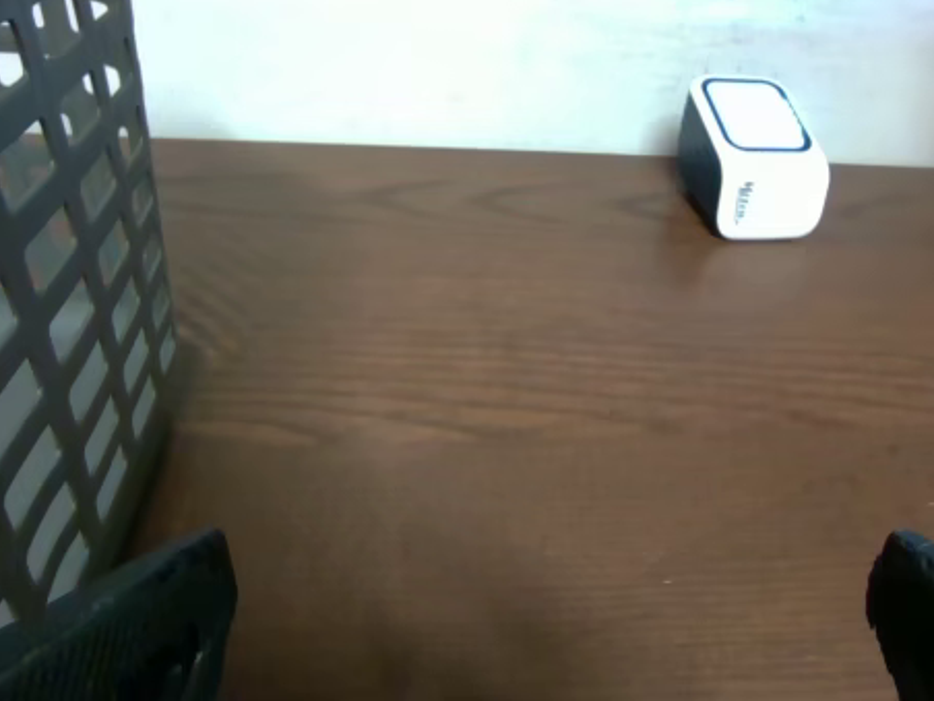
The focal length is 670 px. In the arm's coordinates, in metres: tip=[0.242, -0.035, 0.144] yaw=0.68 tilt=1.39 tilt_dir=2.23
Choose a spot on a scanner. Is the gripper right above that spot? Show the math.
Scanner: pixel (755, 156)
Going straight down, the gripper lands: below the image
Gap right in the image ≈ 0.151 m
Gap up in the image ≈ 0.383 m
Image right, in the arm's axes = (cos(yaw), sin(yaw)) = (cos(0.68), sin(0.68)) = (0.778, 0.629)
Image up, in the arm's axes = (-sin(yaw), cos(yaw)) = (-0.629, 0.778)
Move = gap right × image right + gap up × image up = 0.151 × (0.778, 0.629) + 0.383 × (-0.629, 0.778) = (-0.123, 0.393) m
Target = tip + move = (0.242, -0.035) + (-0.123, 0.393) = (0.119, 0.358) m
Distance to move = √((-0.123)² + 0.393²) = 0.412 m
Lined up (within 0.02 m)? 0.412 ≥ 0.02, so no
